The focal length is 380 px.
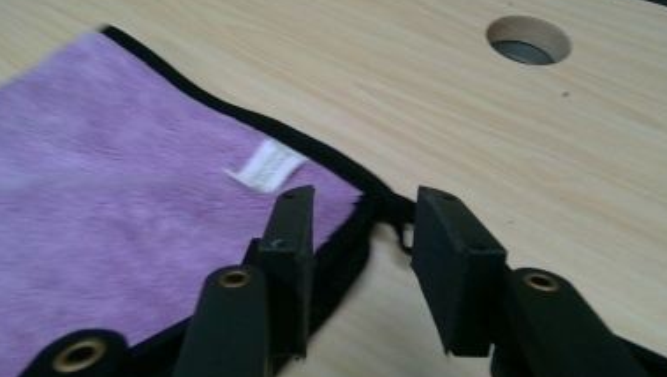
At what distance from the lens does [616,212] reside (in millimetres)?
169

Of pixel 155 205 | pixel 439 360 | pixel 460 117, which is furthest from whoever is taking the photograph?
pixel 460 117

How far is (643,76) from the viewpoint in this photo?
0.217 m

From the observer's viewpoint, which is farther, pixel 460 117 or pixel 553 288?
pixel 460 117

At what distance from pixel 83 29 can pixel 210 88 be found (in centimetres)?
11.1

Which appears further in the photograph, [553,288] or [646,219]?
[646,219]

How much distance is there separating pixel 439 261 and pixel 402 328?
67 millimetres

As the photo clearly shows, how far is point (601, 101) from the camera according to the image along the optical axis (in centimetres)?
20.6

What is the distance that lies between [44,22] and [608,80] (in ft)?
1.155

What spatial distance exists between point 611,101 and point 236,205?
20.3cm

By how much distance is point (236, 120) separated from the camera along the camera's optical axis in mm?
184

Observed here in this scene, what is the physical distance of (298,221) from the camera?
0.082 meters

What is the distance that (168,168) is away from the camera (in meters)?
0.170

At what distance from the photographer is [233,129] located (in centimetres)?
18.0

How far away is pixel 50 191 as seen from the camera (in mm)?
163

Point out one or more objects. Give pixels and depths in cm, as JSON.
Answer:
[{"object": "cloth", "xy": [87, 180], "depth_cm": 16.6}, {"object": "white label", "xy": [264, 164], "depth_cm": 16.7}]

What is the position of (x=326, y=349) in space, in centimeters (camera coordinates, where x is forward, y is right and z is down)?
(13.8, -0.3, 5.8)

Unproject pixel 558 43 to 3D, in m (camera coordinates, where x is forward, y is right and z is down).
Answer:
(0.243, 0.143, -0.092)
